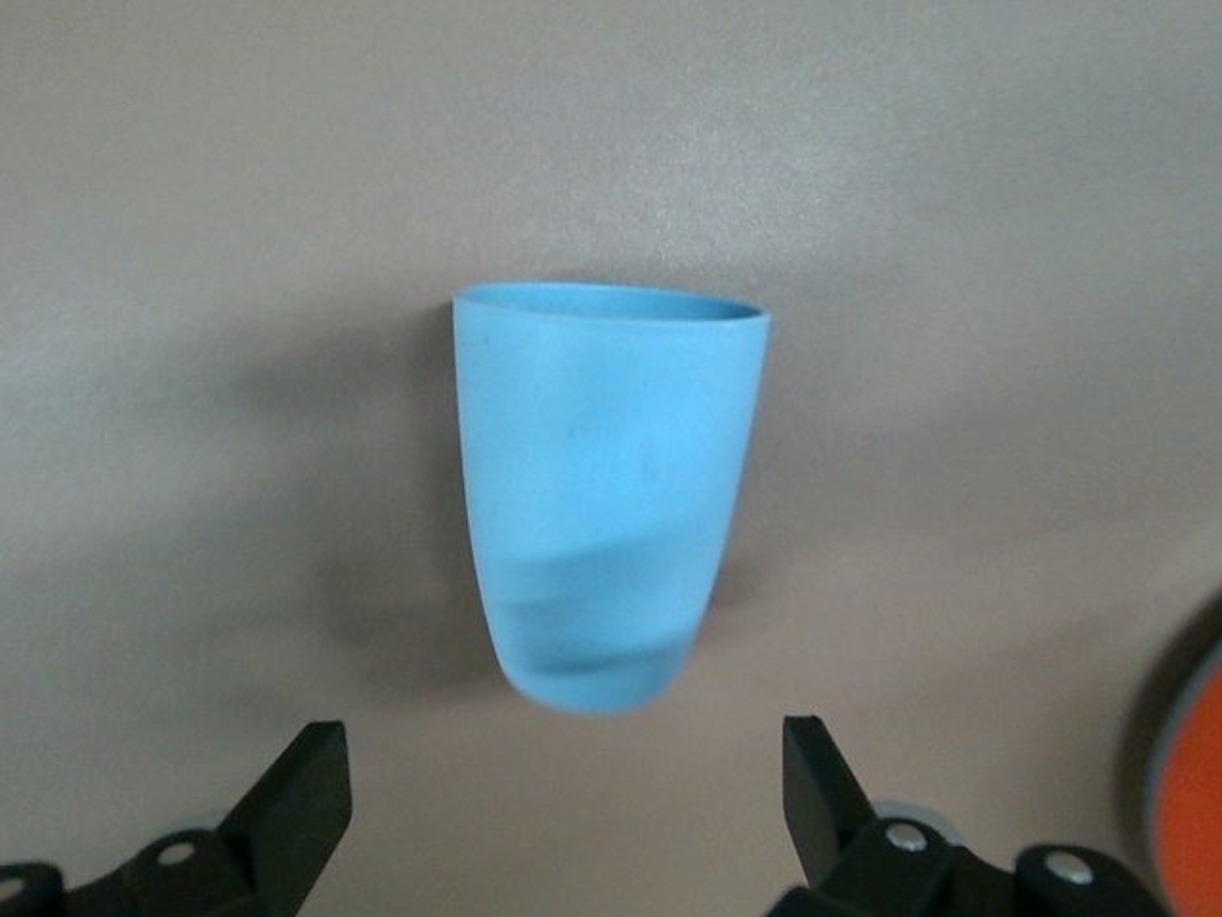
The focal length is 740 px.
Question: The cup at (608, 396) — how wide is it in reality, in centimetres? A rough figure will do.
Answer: Side to side, the width of the cup at (608, 396) is about 7 cm.

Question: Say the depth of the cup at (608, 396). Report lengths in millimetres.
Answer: The cup at (608, 396) is at a depth of 161 mm.

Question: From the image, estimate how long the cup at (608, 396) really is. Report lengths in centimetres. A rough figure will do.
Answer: The true length of the cup at (608, 396), not its pixel size, is 11 cm.

